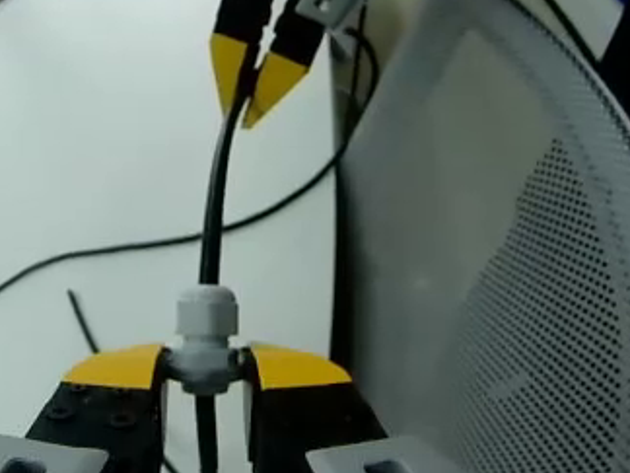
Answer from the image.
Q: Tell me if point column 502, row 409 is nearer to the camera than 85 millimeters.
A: No.
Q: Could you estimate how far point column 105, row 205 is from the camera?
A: About 419 millimeters.
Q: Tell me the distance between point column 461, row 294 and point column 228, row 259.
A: About 218 millimeters.
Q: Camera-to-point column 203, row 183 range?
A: About 422 millimeters.
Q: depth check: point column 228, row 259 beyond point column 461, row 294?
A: Yes.
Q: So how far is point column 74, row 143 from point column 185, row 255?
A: About 258 millimeters.
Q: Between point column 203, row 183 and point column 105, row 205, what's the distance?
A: About 117 millimeters.
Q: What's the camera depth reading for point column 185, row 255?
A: About 384 millimeters.
